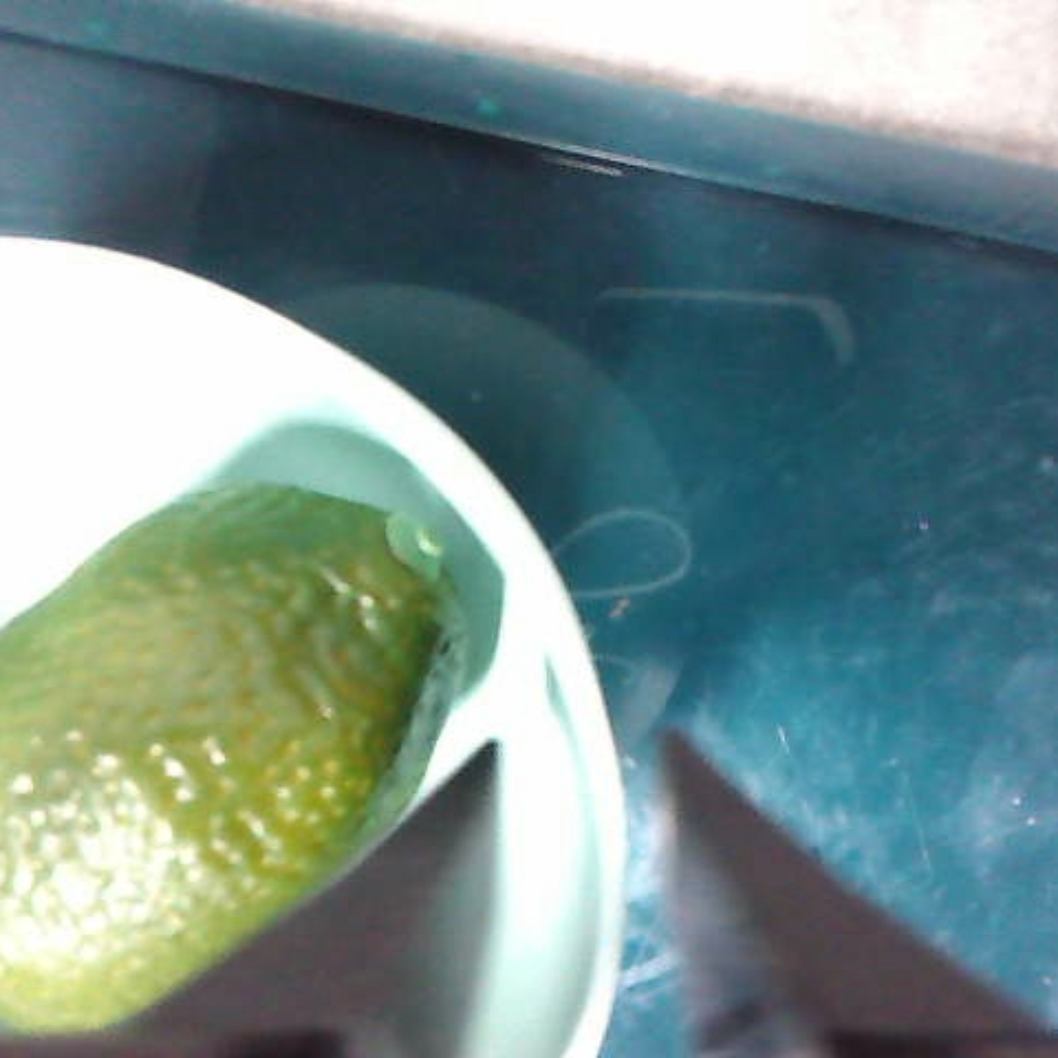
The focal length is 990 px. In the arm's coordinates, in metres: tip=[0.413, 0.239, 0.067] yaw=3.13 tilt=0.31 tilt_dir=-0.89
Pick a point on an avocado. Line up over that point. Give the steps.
Avocado: pixel (164, 752)
Spot straight below the gripper: (585, 764)
Error right in the picture ≈ -0.036 m
Error up in the picture ≈ 0.010 m
Picture right, in the arm's axes = (cos(yaw), sin(yaw)) = (cos(3.13), sin(3.13)) = (-1.000, 0.012)
Picture up, in the arm's axes = (-sin(yaw), cos(yaw)) = (-0.012, -1.000)
Move = error right * picture right + error up * picture up = -0.036 * (-1.000, 0.012) + 0.010 * (-0.012, -1.000) = (0.036, -0.010) m
Goal = tip + move = (0.413, 0.239) + (0.036, -0.010) = (0.449, 0.229) m
Distance to move = sqrt(0.036^2 + (-0.010)^2) = 0.037 m
Lined up already (within 0.02 m)? 0.037 >= 0.02, so no
